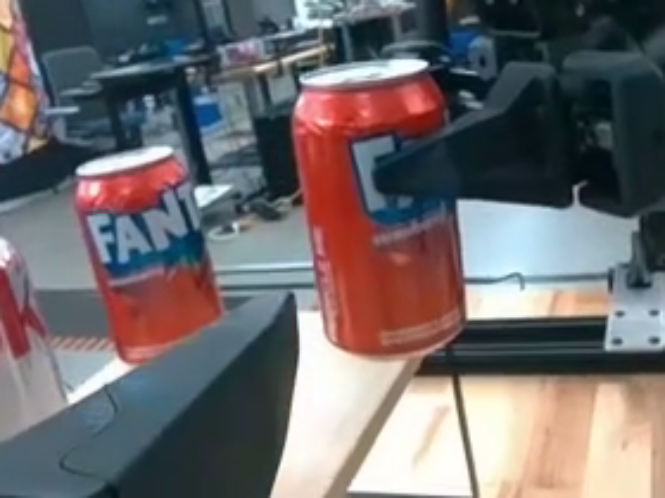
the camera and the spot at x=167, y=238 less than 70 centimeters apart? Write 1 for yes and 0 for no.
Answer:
1
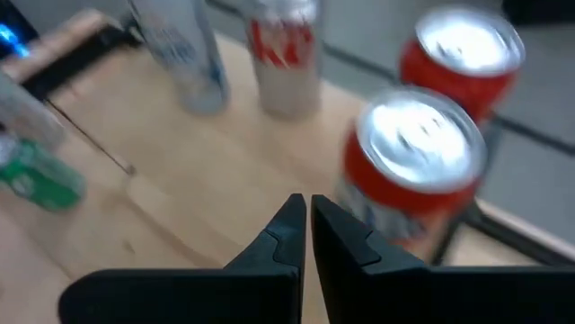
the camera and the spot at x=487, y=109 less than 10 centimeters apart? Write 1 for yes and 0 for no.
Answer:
0
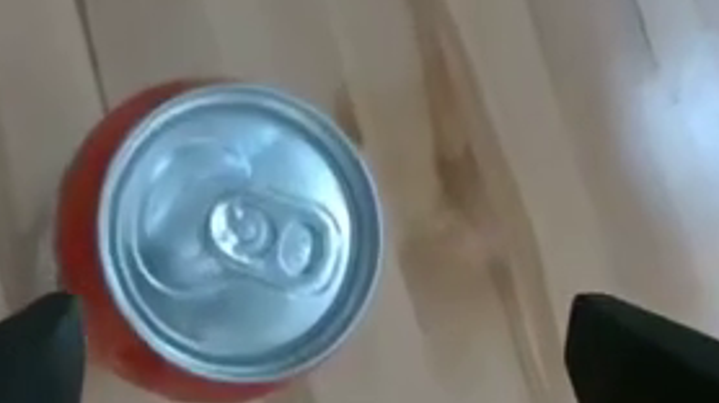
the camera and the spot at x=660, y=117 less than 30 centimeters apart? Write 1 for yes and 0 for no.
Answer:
0
